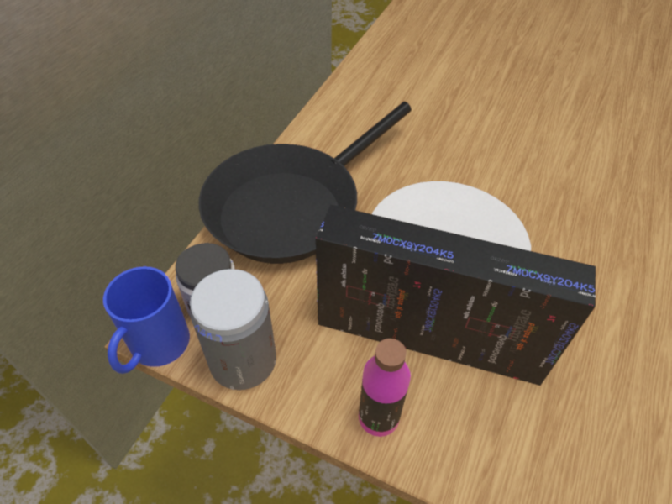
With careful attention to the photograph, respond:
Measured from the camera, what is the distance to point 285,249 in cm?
81.9

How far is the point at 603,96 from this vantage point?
107.4 cm

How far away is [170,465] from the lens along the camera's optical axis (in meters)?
1.542

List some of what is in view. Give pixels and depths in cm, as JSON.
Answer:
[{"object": "box", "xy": [449, 293], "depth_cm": 60.3}, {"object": "bottle", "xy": [384, 388], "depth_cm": 55.6}, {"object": "jar", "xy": [234, 328], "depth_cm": 57.3}, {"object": "pan", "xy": [281, 195], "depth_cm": 89.0}]

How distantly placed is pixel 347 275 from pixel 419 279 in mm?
86

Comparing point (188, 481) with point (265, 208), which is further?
point (188, 481)

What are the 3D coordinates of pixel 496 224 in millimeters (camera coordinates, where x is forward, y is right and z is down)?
(847, 248, -42)

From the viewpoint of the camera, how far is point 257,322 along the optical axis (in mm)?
595

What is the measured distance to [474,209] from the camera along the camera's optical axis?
868 millimetres

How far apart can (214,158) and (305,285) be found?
775 mm

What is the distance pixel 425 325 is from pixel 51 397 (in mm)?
905

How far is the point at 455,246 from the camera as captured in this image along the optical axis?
59.5 centimetres

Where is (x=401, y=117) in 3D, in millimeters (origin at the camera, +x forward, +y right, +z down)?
(928, 111, -228)

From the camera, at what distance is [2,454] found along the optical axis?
61.25 inches

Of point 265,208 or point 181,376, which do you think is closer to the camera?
point 181,376

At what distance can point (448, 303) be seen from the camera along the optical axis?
2.028 ft

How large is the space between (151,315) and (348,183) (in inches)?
14.81

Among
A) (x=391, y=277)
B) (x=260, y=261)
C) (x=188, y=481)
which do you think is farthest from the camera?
(x=188, y=481)
